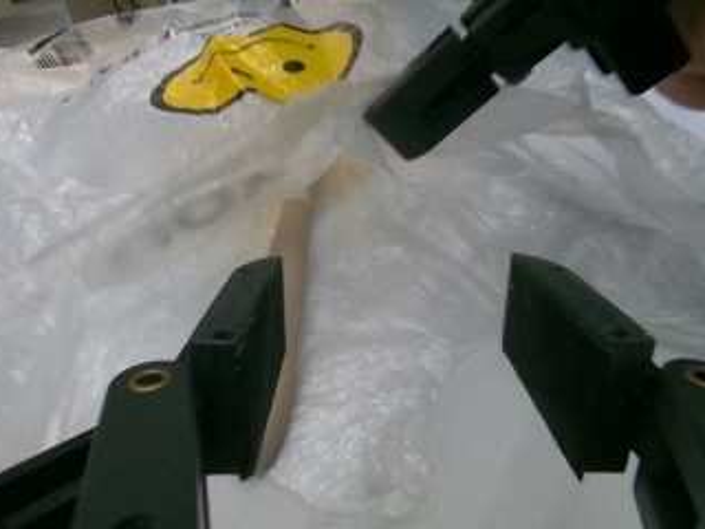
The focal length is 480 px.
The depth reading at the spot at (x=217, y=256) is 23.9 cm.
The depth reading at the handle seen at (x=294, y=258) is 23.4 cm.
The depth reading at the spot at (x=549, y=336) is 8.9 cm.
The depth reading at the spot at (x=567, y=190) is 28.0 cm.
